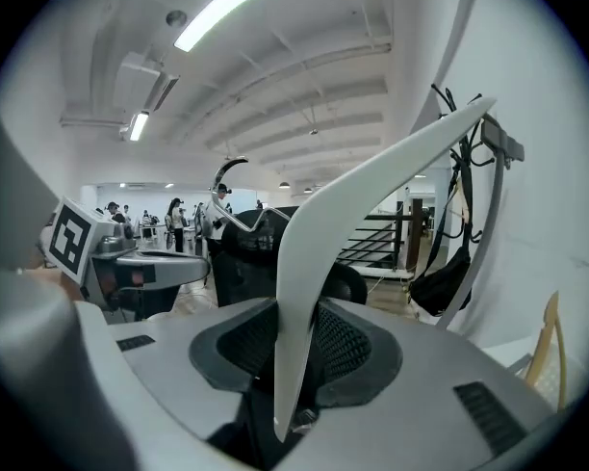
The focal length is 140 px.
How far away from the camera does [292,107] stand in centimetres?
264.1

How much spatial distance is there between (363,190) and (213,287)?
2.555 m

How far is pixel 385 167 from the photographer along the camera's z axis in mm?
84

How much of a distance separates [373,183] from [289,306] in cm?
10.7

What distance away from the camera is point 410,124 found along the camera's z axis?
125.5 cm

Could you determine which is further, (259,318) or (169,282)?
(169,282)

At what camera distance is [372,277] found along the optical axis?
6.951 feet

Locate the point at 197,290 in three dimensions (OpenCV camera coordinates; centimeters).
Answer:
(-149.8, 87.0, 198.1)

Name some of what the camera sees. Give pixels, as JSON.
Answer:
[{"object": "white hanger", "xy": [372, 179]}]

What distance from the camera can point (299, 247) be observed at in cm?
10.0

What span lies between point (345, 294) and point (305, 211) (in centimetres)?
31.6

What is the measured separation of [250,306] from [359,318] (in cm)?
6.9

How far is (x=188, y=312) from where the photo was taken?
148.1 centimetres

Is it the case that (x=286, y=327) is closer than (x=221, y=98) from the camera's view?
Yes

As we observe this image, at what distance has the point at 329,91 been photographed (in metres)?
2.104

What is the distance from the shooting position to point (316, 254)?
0.325 feet

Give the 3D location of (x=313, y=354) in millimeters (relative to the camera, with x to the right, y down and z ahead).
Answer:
(47, 310, 321)

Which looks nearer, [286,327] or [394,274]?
[286,327]
